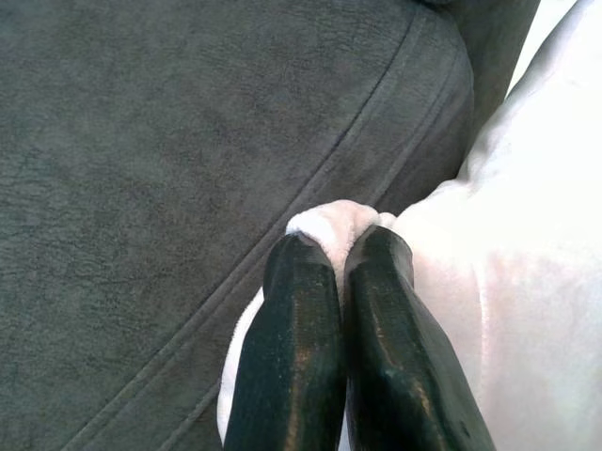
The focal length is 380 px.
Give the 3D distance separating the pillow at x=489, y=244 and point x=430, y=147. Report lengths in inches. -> Approximately 4.6 inches
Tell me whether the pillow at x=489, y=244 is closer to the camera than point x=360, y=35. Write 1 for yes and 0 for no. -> 1
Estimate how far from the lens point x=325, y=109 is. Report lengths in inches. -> Approximately 7.7 inches
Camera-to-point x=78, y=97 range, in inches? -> Approximately 7.1 inches
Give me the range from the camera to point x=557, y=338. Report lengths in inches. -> Approximately 4.8 inches
